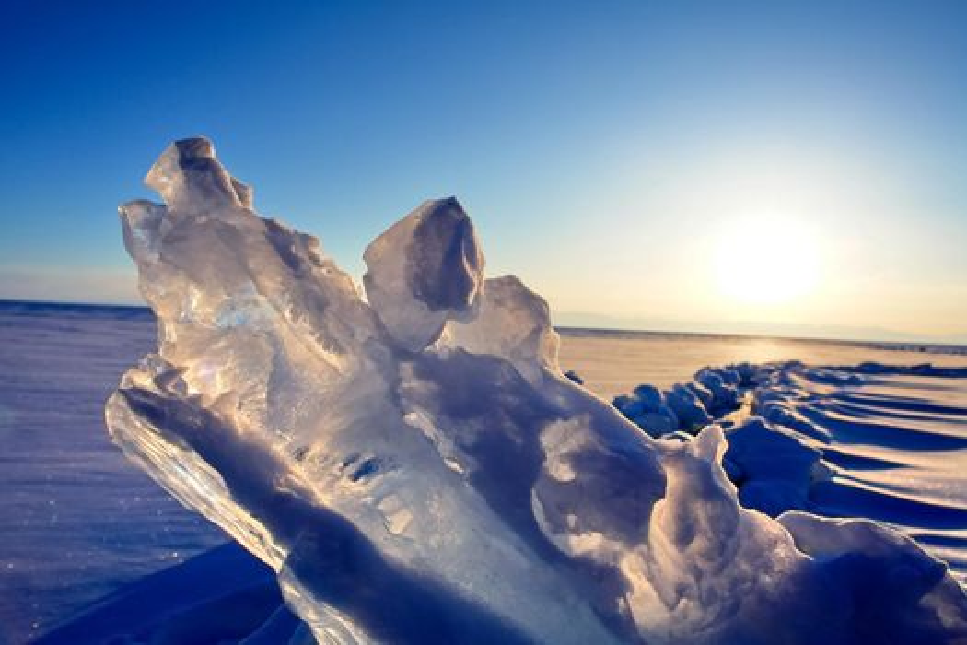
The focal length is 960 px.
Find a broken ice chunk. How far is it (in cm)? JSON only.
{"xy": [424, 273], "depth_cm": 116.6}
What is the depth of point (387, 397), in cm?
119.1
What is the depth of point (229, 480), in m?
1.162
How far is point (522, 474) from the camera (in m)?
1.174
